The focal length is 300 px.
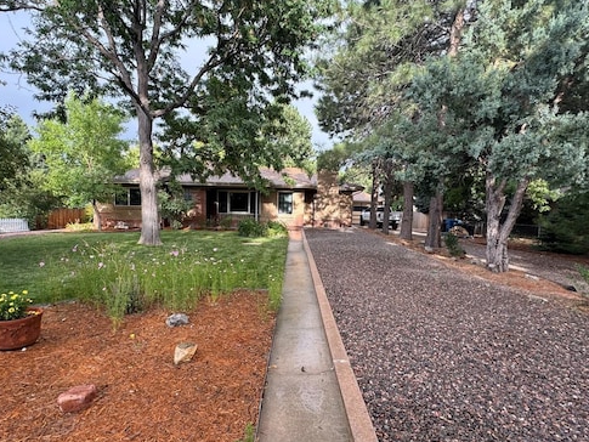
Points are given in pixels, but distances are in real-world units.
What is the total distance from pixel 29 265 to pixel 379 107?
11.5m

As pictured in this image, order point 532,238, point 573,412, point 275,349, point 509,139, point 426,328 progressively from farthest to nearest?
1. point 532,238
2. point 509,139
3. point 426,328
4. point 275,349
5. point 573,412

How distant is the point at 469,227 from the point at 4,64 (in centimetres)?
2340

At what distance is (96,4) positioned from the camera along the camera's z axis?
8.88 m

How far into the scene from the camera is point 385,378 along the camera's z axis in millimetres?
2842

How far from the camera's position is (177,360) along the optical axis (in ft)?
9.22

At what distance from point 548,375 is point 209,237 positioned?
11.8 meters

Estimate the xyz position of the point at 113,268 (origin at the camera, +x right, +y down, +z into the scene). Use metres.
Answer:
(-2.83, 0.76, 4.55)

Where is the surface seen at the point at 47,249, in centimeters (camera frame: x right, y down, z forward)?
(-765, 90, 893)

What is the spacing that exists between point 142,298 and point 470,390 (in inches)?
156

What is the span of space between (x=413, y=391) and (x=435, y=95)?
246 inches

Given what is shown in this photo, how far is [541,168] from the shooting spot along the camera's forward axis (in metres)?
6.38

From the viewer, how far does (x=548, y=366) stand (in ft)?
10.6

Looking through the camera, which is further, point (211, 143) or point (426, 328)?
point (211, 143)

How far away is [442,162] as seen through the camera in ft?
24.2

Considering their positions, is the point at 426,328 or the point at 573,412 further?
the point at 426,328

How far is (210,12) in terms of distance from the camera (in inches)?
350

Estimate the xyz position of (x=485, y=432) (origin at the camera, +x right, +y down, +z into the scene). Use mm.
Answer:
(1350, 1518, 2190)

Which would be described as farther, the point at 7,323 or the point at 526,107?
the point at 526,107

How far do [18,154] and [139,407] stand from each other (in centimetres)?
654

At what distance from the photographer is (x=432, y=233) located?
38.9ft

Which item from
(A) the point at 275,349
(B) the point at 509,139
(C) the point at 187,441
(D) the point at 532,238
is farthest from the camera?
(D) the point at 532,238

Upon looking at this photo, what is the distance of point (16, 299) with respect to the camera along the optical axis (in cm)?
298
